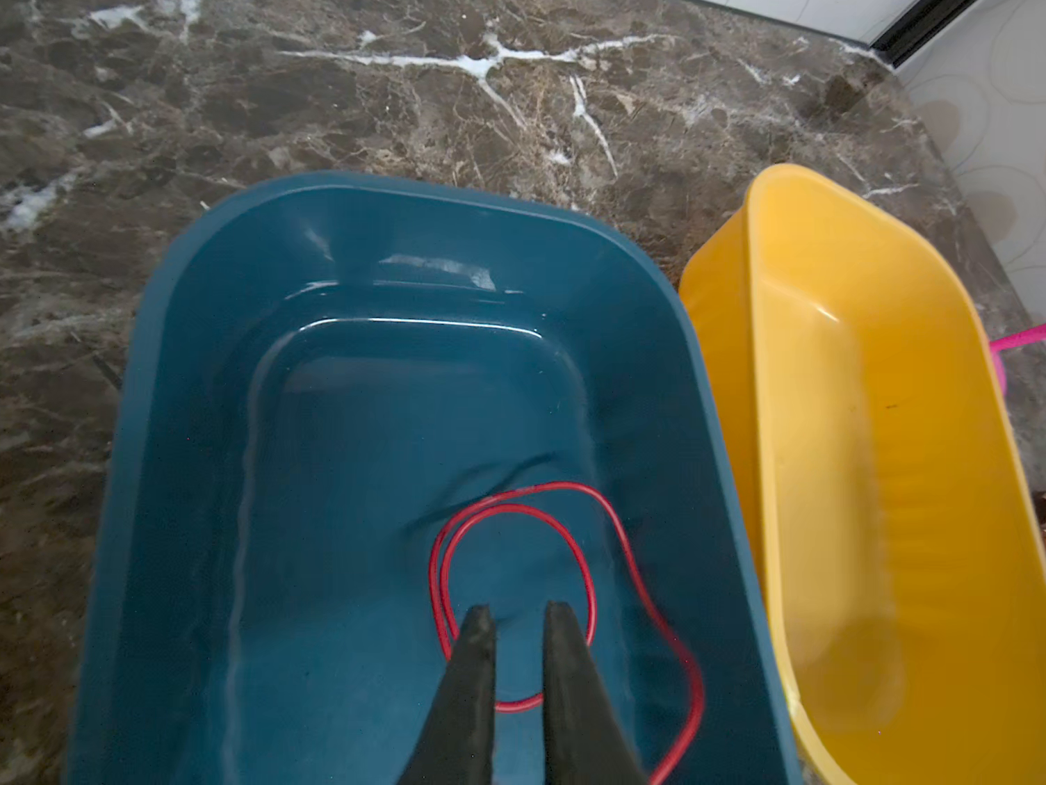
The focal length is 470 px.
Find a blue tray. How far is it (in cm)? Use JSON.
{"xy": [395, 348], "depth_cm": 18.7}
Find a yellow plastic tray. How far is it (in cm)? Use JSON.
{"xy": [914, 615], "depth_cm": 23.2}
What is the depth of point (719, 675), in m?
0.147
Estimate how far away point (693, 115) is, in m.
0.327
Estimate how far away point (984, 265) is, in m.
0.423
